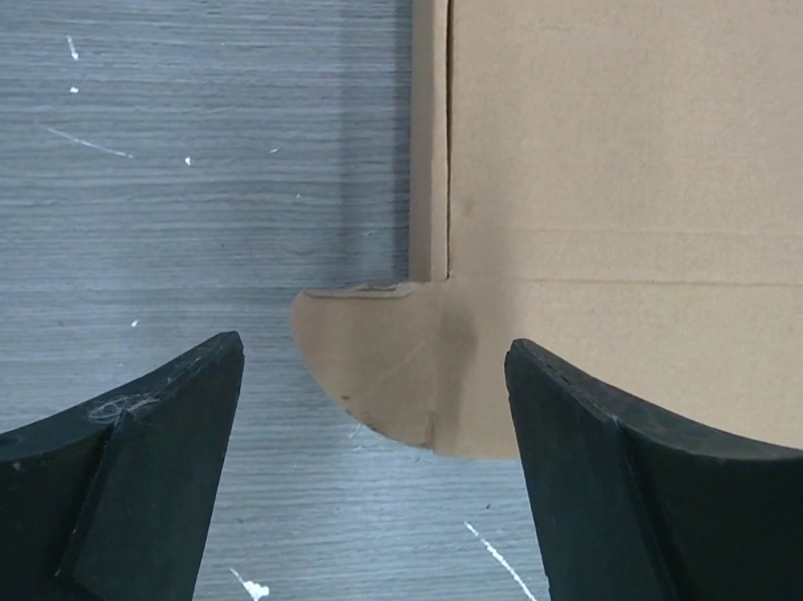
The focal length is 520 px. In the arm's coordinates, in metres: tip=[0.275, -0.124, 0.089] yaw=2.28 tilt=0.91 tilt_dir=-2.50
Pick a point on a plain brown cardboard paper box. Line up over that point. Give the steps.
Plain brown cardboard paper box: pixel (608, 111)
Spot straight below the gripper: (365, 338)
Gap right in the image ≈ 0.079 m
Gap up in the image ≈ 0.076 m
Image right, in the arm's axes = (cos(yaw), sin(yaw)) = (cos(2.28), sin(2.28)) = (-0.651, 0.759)
Image up, in the arm's axes = (-sin(yaw), cos(yaw)) = (-0.759, -0.651)
Move = gap right × image right + gap up × image up = 0.079 × (-0.651, 0.759) + 0.076 × (-0.759, -0.651) = (-0.109, 0.010) m
Target = tip + move = (0.275, -0.124) + (-0.109, 0.010) = (0.166, -0.114) m
Distance to move = √((-0.109)² + 0.010²) = 0.109 m
Lined up already (within 0.02 m)? 0.109 ≥ 0.02, so no
